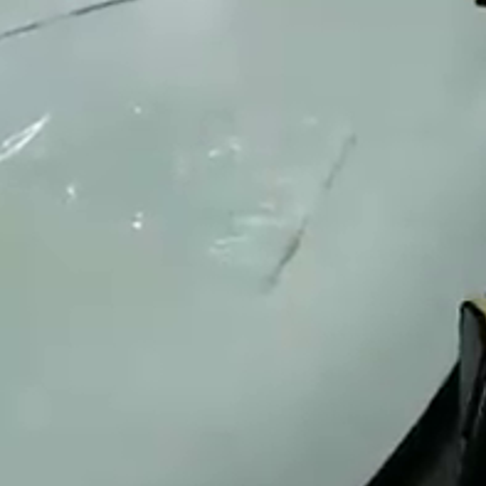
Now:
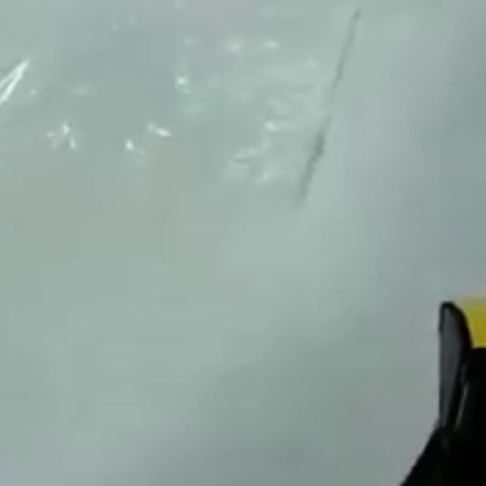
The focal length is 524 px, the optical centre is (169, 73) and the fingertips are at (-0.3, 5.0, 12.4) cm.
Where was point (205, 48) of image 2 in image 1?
[210, 140]
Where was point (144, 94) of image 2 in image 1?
[146, 171]
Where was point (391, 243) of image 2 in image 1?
[343, 341]
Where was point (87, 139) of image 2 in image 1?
[86, 201]
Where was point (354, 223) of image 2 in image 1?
[313, 318]
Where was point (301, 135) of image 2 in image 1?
[283, 233]
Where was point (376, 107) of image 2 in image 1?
[354, 221]
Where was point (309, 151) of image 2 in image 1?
[286, 249]
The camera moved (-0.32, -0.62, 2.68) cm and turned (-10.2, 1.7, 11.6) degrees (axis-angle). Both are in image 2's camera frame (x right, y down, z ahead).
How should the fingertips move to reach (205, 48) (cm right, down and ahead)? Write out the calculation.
Match in image 1: (210, 140)
Lens distortion: small
Without the rotation = (210, 140) rotated by (10.2, -1.7, -11.6) degrees = (197, 39)
Parallax in y = 39 - 48 = -9 px, too small to triangulate
Estimated depth ≈ 36.1 cm
Right of the camera = (x - centre x) × depth / focal length = (205 - 169) × 36.1 / 524 = 2.5 cm
Down from the camera = (y - centre y) × depth / focal length = (48 - 73) × 36.1 / 524 = -1.7 cm
From the fingertips = (right, down, depth) - fingertips = (2.5, -1.7, 36.1) - (-0.3, 5.0, 12.4) = (2.8, -6.7, 23.7) cm
Between the fingers? no
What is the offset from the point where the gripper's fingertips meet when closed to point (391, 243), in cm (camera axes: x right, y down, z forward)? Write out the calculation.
Match in image 1: (343, 341)
Lens distortion: too large to triangulate
Estimated depth ≈ 20.4 cm
Right of the camera ≈ 9.6 cm
Down from the camera ≈ 7.3 cm
From the fingertips = (right, down, depth) - fingertips = (9.6, 7.3, 20.4) - (-0.3, 5.0, 12.4) = (9.9, 2.3, 8.0) cm
Between the fingers? no
